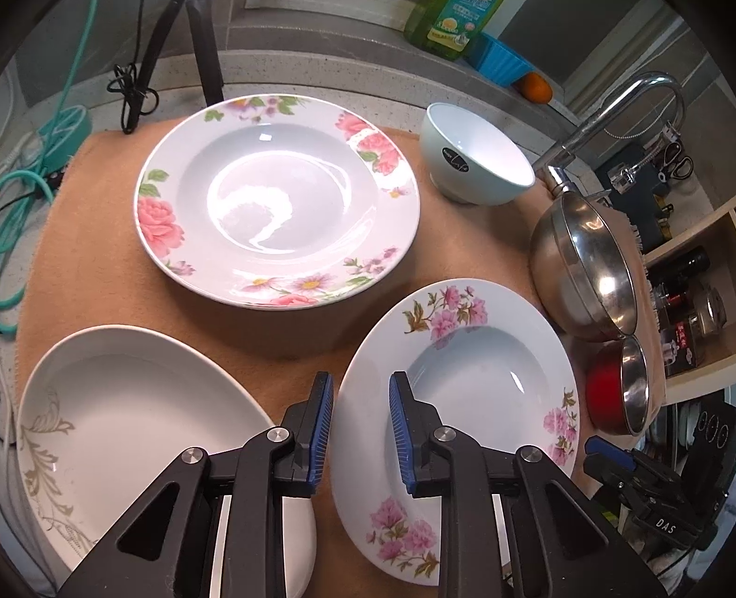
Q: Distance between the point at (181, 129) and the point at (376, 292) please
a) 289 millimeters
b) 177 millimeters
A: b) 177 millimeters
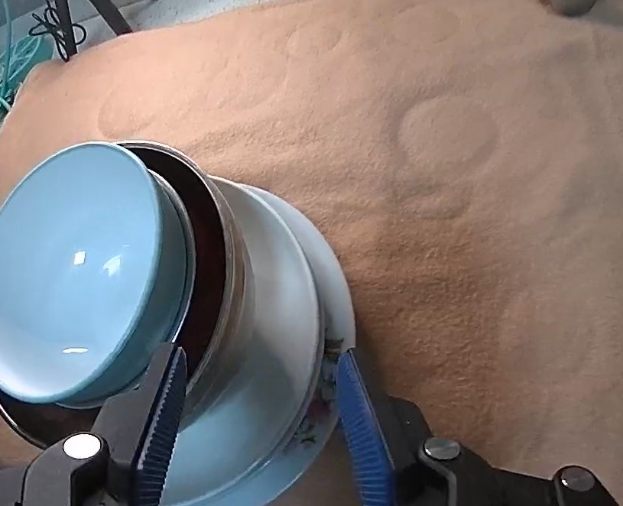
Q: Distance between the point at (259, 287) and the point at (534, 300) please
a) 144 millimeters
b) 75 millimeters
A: a) 144 millimeters
